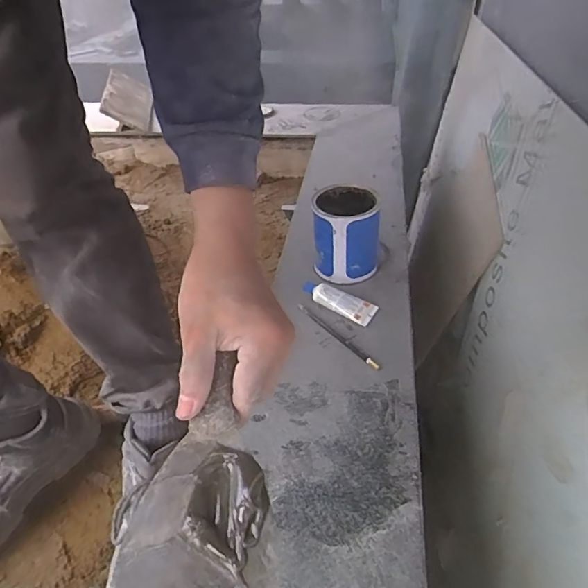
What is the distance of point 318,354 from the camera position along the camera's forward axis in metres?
0.608

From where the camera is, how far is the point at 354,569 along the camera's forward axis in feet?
1.355

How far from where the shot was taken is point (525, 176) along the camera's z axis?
767 mm

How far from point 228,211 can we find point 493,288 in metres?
0.665

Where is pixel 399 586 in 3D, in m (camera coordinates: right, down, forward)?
(0.093, 0.256, 0.401)

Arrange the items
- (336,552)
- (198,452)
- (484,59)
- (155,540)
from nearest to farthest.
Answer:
(155,540), (198,452), (336,552), (484,59)

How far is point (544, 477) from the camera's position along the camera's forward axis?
0.587 metres

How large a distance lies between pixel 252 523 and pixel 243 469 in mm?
33

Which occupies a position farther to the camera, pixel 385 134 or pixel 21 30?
pixel 385 134

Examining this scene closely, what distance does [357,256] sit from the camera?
690 mm

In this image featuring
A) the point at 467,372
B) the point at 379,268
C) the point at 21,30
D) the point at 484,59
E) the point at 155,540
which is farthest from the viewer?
the point at 484,59

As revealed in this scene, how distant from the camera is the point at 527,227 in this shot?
2.454ft

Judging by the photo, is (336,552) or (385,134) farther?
(385,134)

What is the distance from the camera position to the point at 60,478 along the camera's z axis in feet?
2.148

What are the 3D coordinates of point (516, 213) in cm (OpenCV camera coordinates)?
(38.2, -13.8, 78.5)

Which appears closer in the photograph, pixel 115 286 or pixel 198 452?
pixel 198 452

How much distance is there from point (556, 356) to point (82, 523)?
2.209 ft

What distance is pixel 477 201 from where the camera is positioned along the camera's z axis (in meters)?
0.978

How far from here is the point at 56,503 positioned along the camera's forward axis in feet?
2.093

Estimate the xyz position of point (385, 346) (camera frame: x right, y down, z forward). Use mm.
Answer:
(122, 69, 606)

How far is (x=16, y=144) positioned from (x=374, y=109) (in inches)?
43.88

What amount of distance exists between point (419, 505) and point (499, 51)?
0.989 m

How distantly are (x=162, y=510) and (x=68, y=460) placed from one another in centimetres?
45.8
